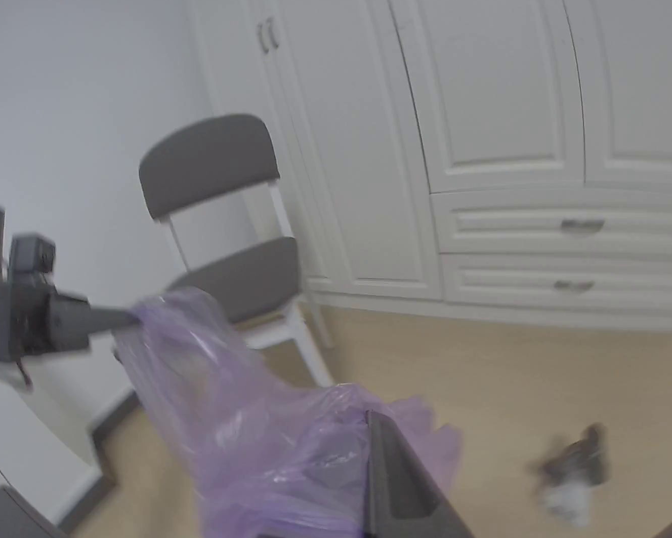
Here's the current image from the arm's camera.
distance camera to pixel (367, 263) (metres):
0.93
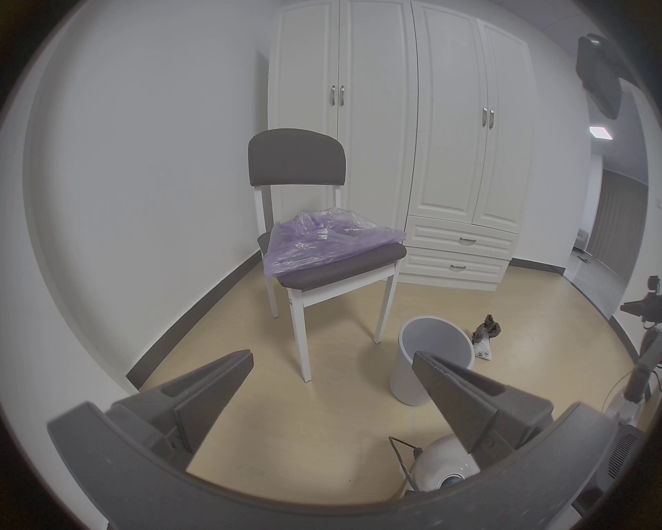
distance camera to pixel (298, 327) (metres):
0.43
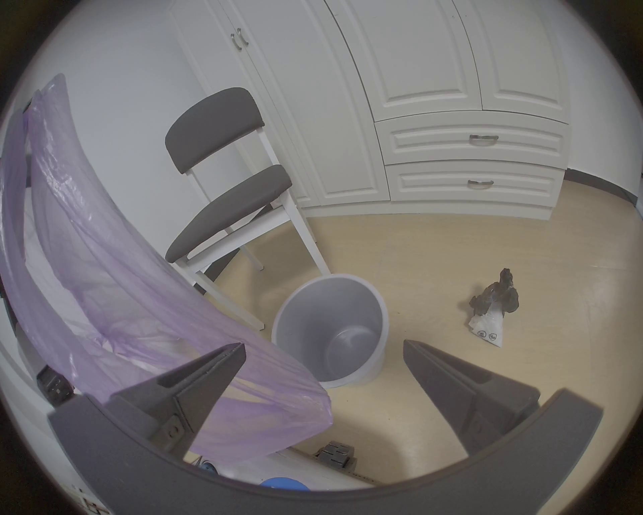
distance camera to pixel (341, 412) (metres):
0.36
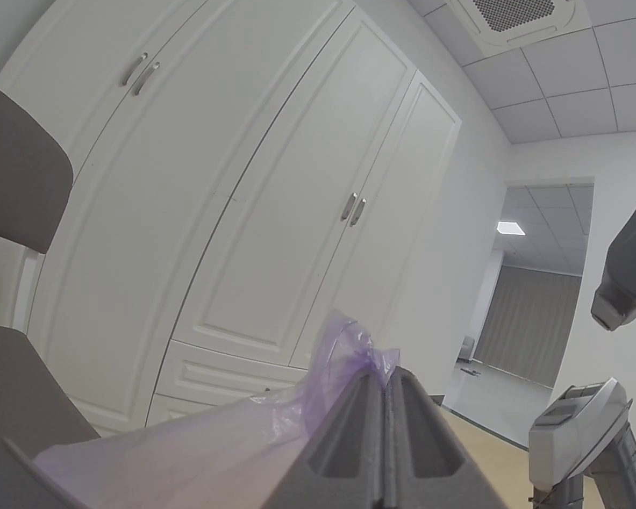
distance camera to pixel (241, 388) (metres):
0.89
